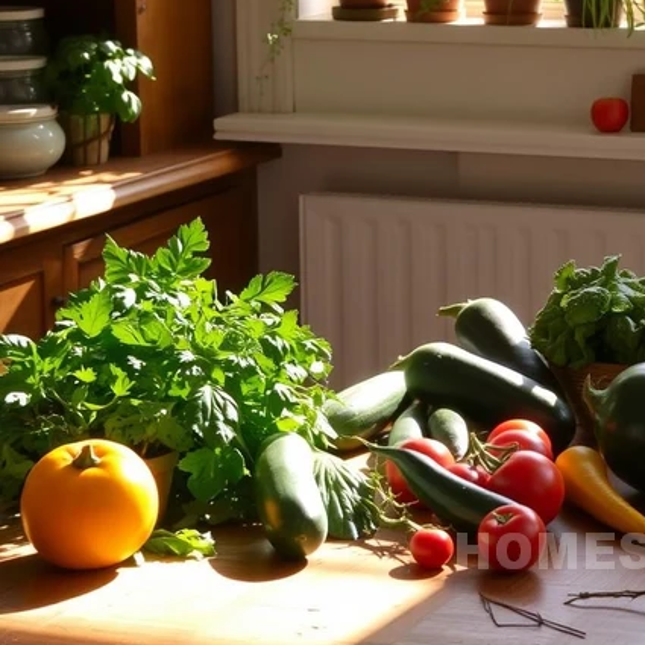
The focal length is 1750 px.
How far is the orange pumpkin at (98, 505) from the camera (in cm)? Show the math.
Opposite edges: (20, 505), (159, 505)
True span ≈ 12.9 cm
Span in the image = 159 − 20 = 139 px
Distance = focal length × true span / span in the image = 1750 × 12.9 / 139 = 162.4 cm
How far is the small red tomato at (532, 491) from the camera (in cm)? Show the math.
Opposite edges: (496, 469), (560, 511)
True span ≈ 7.8 cm
Span in the image = √((560 − 496)² + (511 − 469)²) = 77 px
Distance = focal length × true span / span in the image = 1750 × 7.8 / 77 = 177.3 cm
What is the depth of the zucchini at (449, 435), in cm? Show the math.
Opposite edges: (429, 412), (469, 449)
True span ≈ 5.9 cm
Span in the image = √((469 − 429)² + (449 − 412)²) = 54 px
Distance = focal length × true span / span in the image = 1750 × 5.9 / 54 = 191.2 cm
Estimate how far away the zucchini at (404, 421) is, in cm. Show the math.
Opposite edges: (418, 400), (388, 446)
True span ≈ 6.1 cm
Span in the image = √((418 − 388)² + (446 − 400)²) = 55 px
Distance = focal length × true span / span in the image = 1750 × 6.1 / 55 = 194.1 cm
